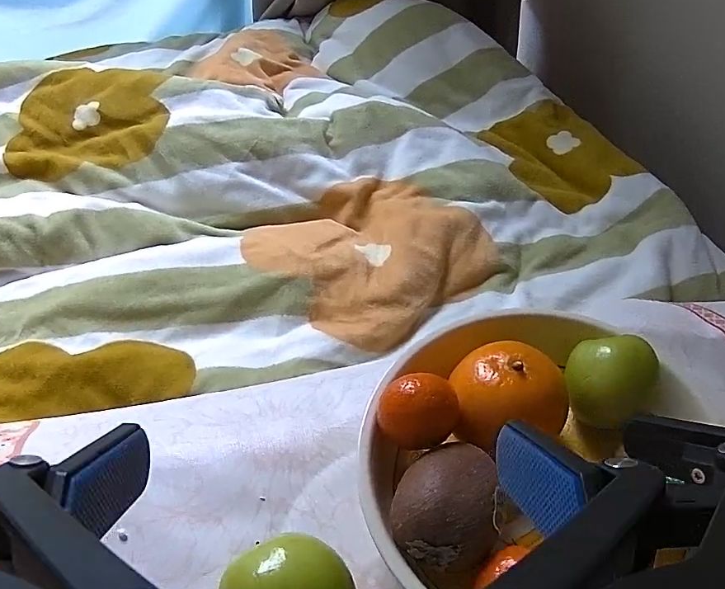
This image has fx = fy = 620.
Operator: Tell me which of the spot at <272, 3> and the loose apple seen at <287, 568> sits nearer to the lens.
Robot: That would be the loose apple seen at <287, 568>.
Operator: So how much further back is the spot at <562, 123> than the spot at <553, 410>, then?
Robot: It's 0.616 meters farther away.
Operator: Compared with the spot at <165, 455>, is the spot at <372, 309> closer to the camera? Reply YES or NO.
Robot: NO
